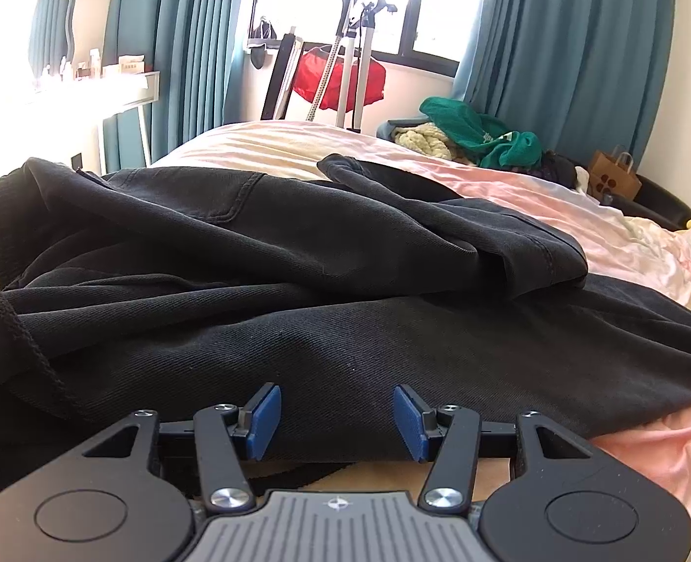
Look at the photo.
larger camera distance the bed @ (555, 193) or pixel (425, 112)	pixel (425, 112)
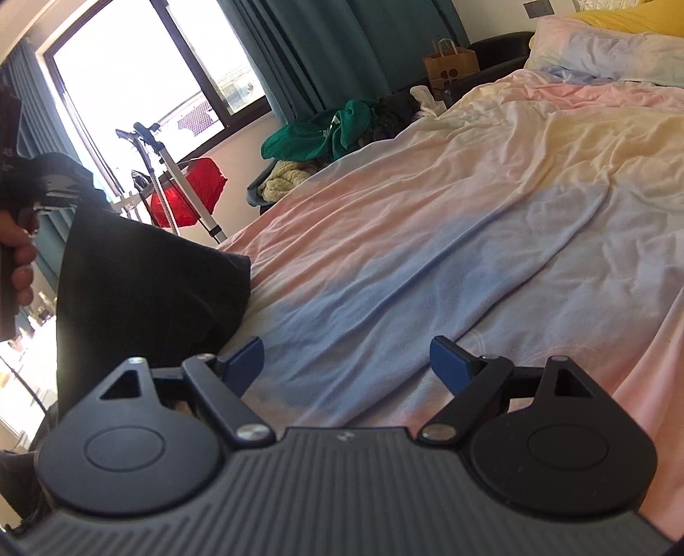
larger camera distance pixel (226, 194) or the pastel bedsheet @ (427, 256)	pixel (226, 194)
